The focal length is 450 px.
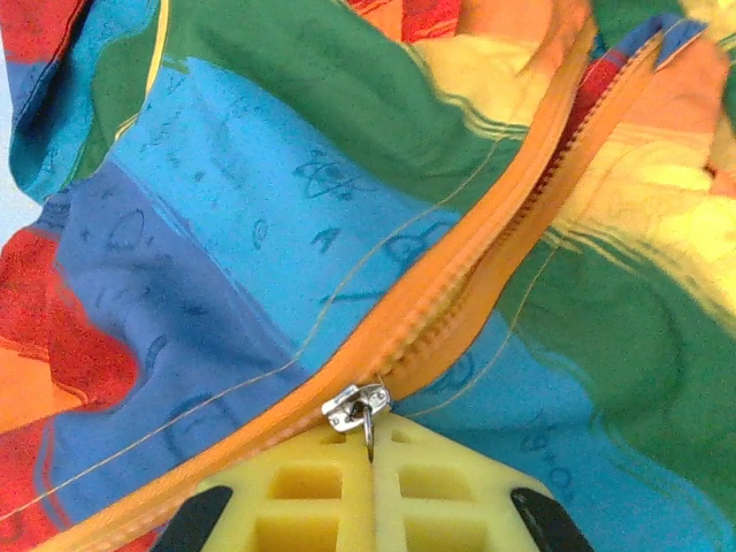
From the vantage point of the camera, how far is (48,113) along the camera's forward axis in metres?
0.246

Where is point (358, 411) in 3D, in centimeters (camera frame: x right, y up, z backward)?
(-0.1, -2.5, -8.3)

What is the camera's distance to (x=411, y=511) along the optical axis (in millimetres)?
59

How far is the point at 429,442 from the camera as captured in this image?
7.8 centimetres

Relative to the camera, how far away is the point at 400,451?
0.074 m

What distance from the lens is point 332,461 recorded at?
7.1cm

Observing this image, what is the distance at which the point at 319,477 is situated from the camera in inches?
2.84

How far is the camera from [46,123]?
24.5cm

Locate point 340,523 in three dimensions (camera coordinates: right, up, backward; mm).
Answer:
(-3, -31, -56)

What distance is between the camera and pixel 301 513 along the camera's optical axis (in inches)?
2.31

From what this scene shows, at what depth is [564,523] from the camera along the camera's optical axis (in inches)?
2.20

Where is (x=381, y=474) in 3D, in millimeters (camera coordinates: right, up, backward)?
(2, -29, -67)
